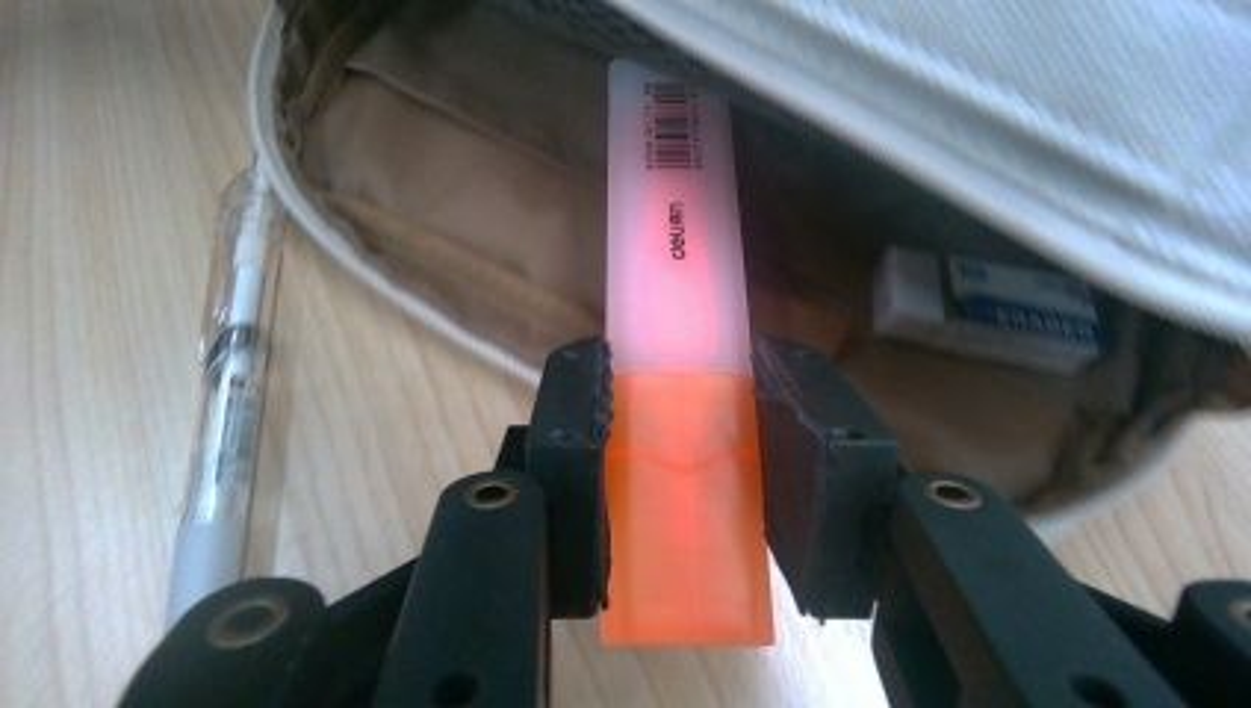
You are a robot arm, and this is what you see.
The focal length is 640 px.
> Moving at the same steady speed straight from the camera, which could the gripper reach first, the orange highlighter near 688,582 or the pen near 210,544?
the orange highlighter
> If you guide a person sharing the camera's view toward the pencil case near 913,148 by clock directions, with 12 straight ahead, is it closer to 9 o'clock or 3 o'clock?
3 o'clock
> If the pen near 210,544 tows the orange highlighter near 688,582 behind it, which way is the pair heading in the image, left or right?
left
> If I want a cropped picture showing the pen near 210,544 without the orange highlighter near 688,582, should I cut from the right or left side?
right
